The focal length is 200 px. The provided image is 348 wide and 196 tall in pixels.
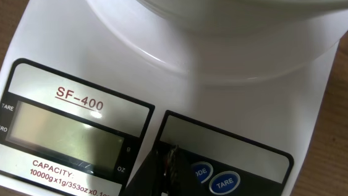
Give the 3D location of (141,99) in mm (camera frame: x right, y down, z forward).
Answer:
(-15, 1, 94)

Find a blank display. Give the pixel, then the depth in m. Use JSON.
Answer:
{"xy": [67, 130], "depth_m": 0.093}

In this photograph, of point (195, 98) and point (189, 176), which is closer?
point (189, 176)

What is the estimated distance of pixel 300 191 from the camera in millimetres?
122

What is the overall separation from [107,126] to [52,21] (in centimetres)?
5.5

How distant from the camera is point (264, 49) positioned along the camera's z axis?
9.7 cm

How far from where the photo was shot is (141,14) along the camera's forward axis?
90 millimetres

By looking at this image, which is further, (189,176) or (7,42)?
(7,42)

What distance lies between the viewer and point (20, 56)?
0.09m

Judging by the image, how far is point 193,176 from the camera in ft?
0.24

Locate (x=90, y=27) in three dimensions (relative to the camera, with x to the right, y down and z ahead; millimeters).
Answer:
(-39, -33, 91)

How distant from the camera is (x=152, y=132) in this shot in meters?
0.10

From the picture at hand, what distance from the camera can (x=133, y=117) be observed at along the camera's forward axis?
0.10m

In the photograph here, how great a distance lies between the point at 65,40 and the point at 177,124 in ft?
0.21

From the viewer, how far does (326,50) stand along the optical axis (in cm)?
10.1

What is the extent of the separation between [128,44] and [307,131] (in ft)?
0.32

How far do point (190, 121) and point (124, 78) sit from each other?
0.04 meters

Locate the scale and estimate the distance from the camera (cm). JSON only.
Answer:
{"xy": [49, 56], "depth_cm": 9.0}
